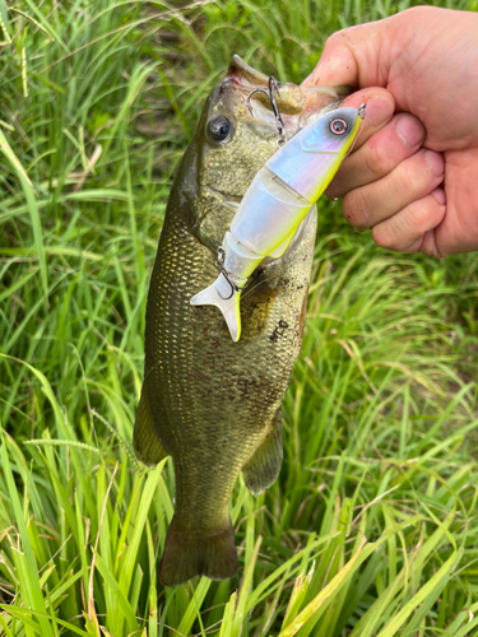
what depth is point [176, 352] at
Use centimeters. Answer: 44.4 centimeters, roughly.
what depth is point [279, 359] at
Use centimeters. Answer: 45.4 centimeters, roughly.
what depth is the fishing lure at [278, 207] at
Use centimeters. Answer: 37.3 centimeters, roughly.
what depth is point [251, 428] at
Use centimeters. Answer: 46.5 centimeters, roughly.
what depth is point [193, 431] at
Use centimeters. Answer: 46.0 centimeters, roughly.
If I drew a straight line from the fishing lure at [278, 207] to point [176, 352], how long would it be? Use centimeters. Answer: approx 11.5 centimeters
